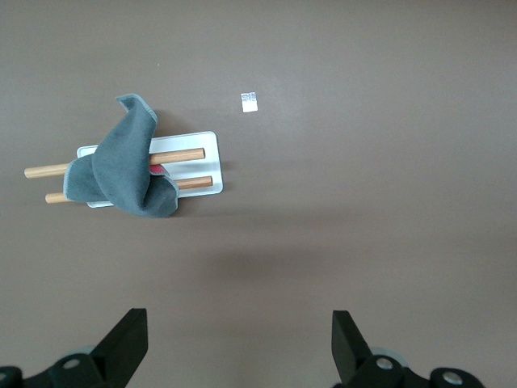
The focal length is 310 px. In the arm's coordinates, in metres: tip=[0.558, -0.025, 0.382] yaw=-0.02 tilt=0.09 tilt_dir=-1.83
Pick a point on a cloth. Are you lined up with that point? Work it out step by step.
Cloth: at (125, 166)
Spot straight below the gripper: (260, 193)
Offset right in the picture ≈ -0.164 m
Offset up in the picture ≈ 0.063 m
Picture right, in the arm's axes = (cos(yaw), sin(yaw)) = (cos(-0.02), sin(-0.02)) = (1.000, -0.020)
Picture up, in the arm's axes = (-sin(yaw), cos(yaw)) = (0.020, 1.000)
Move = offset right * picture right + offset up * picture up = -0.164 * (1.000, -0.020) + 0.063 * (0.020, 1.000) = (-0.163, 0.066) m
Target = tip + move = (0.558, -0.025) + (-0.163, 0.066) = (0.395, 0.041) m
Length of the move = sqrt((-0.163)^2 + 0.066^2) = 0.176 m
Lined up (within 0.02 m)? 0.176 >= 0.02, so no
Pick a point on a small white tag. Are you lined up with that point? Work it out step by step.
Small white tag: at (248, 102)
Spot straight below the gripper: (260, 193)
Offset right in the picture ≈ -0.017 m
Offset up in the picture ≈ 0.155 m
Picture right, in the arm's axes = (cos(yaw), sin(yaw)) = (cos(-0.02), sin(-0.02)) = (1.000, -0.020)
Picture up, in the arm's axes = (-sin(yaw), cos(yaw)) = (0.020, 1.000)
Move = offset right * picture right + offset up * picture up = -0.017 * (1.000, -0.020) + 0.155 * (0.020, 1.000) = (-0.014, 0.155) m
Target = tip + move = (0.558, -0.025) + (-0.014, 0.155) = (0.544, 0.130) m
Length of the move = sqrt((-0.014)^2 + 0.155^2) = 0.156 m
Lined up (within 0.02 m)? 0.156 >= 0.02, so no
